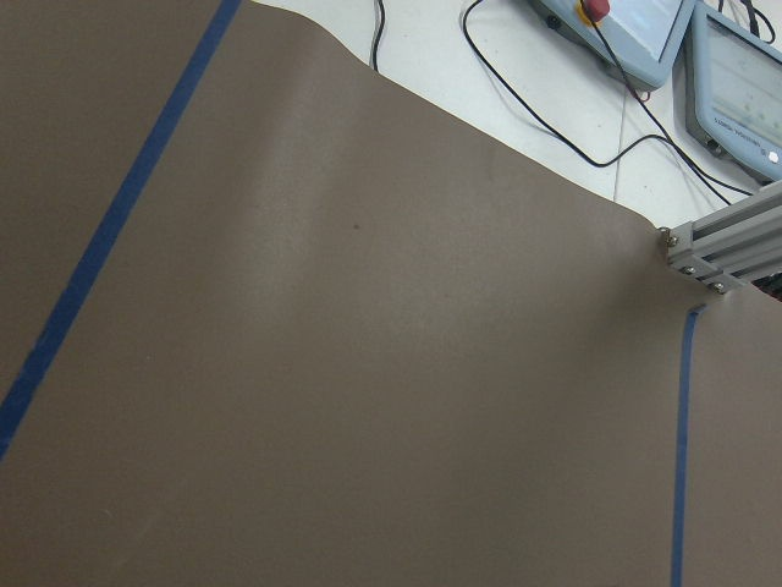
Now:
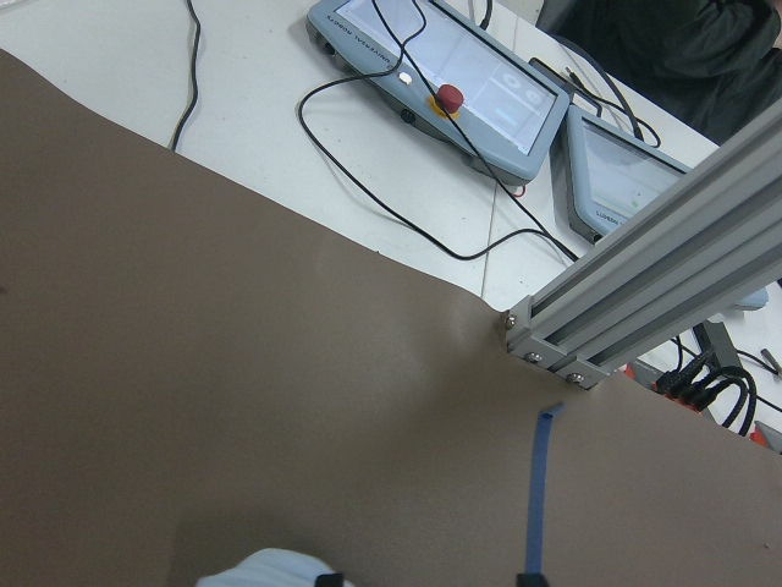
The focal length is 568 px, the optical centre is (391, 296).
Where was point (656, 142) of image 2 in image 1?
[771, 36]
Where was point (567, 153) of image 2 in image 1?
[690, 54]
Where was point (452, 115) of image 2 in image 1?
[597, 24]
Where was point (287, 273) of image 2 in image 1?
[518, 204]
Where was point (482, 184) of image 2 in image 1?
[613, 89]
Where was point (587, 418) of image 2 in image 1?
[718, 315]
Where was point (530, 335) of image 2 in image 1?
[692, 254]
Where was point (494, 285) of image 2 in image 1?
[624, 191]
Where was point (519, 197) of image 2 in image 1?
[646, 102]
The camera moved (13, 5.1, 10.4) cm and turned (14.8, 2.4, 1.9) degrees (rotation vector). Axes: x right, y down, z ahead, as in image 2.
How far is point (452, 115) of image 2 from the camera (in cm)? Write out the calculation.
Same point in image 1: (597, 24)
Lens distortion: small
Corrected for the turn = (597, 24) rotated by (-14.8, -2.4, -1.9) degrees = (549, 185)
Shift in x = 549 - 452 = 97 px
Pixels from centre = 549 - 391 = 158 px
Depth = (focal length * move right - pixels from centre * move ahead) / shift = (568 * 13 - 158 * 10.4) / 97 = (7384 - 1643.2) / 97 = 5740.8 / 97 = 59.2 cm
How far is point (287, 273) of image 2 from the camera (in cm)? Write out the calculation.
Same point in image 1: (518, 204)
Lens distortion: small
Corrected for the turn = (518, 204) rotated by (-14.8, -2.4, -1.9) degrees = (491, 348)
Shift in x = 491 - 287 = 204 px
Pixels from centre = 491 - 391 = 100 px
Depth = (focal length * move right - pixels from centre * move ahead) / shift = (568 * 13 - 100 * 10.4) / 204 = (7384 - 1040) / 204 = 6344 / 204 = 31.1 cm
